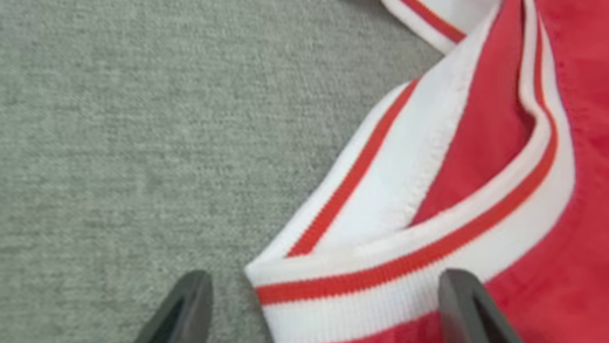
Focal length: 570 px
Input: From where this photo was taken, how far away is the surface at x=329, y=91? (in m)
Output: 0.140m
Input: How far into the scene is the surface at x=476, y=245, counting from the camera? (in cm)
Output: 9.9cm
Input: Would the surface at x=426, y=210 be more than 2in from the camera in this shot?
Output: yes
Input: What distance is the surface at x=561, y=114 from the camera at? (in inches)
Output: 5.4in
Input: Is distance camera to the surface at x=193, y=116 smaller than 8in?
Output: yes
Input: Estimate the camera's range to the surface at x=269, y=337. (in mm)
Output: 95mm
